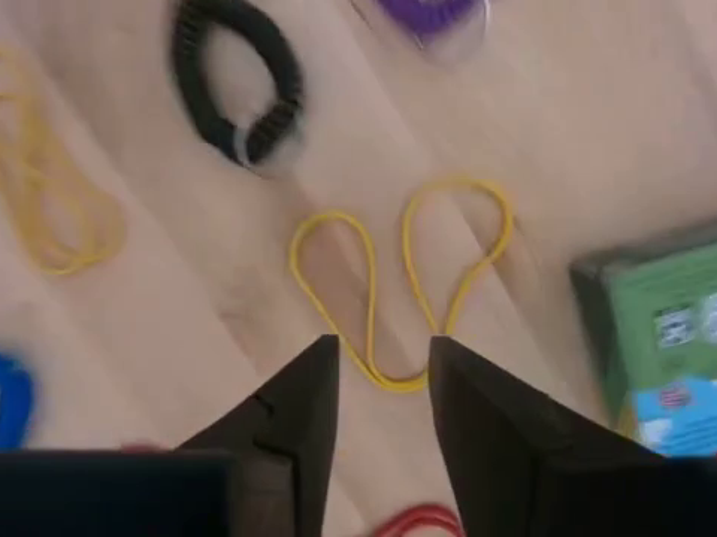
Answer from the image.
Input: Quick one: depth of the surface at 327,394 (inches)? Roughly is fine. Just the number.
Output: 3
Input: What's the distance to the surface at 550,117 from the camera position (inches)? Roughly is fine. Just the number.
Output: 6
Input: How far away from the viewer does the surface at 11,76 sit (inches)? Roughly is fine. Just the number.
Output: 6
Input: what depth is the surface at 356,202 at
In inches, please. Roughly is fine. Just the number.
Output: 7
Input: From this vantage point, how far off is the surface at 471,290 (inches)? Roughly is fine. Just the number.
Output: 7
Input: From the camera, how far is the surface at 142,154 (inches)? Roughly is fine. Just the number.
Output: 6
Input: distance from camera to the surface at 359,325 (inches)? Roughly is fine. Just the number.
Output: 7
